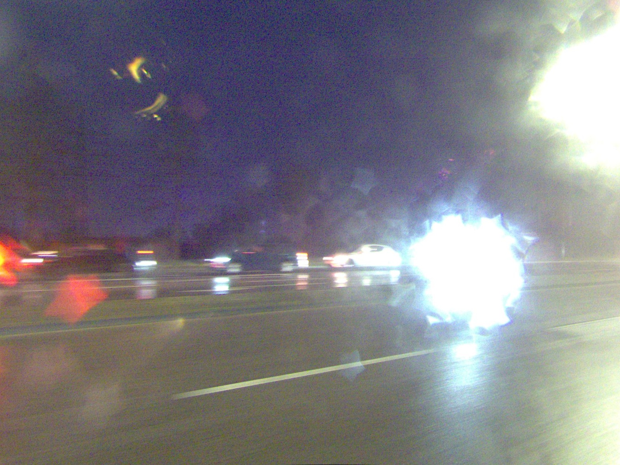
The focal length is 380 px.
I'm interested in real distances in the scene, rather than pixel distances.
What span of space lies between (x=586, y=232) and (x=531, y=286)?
6066 cm

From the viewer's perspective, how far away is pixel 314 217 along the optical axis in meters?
36.5

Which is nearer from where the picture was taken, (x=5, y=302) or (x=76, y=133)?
(x=5, y=302)

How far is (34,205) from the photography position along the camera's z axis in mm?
28192

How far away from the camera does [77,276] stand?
576 inches

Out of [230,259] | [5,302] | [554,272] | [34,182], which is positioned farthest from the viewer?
[34,182]

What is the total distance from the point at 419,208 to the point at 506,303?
41113 millimetres

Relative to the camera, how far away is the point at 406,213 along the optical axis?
4634cm

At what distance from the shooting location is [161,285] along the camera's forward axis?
1133 cm

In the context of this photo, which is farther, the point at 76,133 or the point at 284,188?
the point at 284,188

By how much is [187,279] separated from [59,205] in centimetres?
2001

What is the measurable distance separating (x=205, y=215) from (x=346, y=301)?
903 inches

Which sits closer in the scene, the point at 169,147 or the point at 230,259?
the point at 230,259

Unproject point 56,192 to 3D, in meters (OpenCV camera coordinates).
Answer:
(-18.14, -2.80, 28.66)

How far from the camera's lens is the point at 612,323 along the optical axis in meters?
6.60

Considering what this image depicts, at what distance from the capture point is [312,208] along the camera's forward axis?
35.6m

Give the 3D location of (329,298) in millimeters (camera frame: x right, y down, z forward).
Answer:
(440, 1414, 8546)

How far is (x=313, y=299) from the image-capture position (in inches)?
328

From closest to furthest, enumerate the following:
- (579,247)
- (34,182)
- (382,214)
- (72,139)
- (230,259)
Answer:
(230,259)
(34,182)
(72,139)
(382,214)
(579,247)

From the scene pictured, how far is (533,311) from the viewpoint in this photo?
772cm

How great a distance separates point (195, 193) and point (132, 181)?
14.8 ft

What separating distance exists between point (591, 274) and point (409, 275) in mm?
7702

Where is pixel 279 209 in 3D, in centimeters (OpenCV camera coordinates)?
(-263, -193, 3322)
